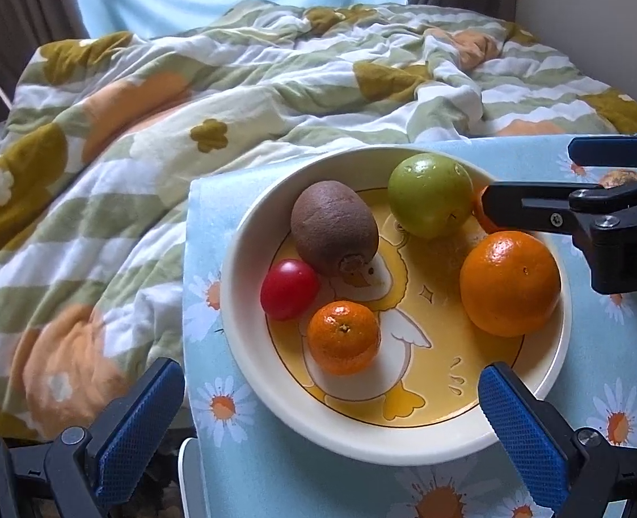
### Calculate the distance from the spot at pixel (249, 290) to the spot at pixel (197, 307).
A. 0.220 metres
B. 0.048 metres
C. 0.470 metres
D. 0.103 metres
B.

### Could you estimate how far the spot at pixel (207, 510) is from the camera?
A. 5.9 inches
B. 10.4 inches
A.

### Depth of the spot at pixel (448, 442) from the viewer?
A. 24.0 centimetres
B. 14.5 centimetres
B.

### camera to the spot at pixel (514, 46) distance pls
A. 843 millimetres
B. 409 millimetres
A.

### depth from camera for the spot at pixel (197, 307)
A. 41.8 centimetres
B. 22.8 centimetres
B.

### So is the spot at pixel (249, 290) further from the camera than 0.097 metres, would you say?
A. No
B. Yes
B.

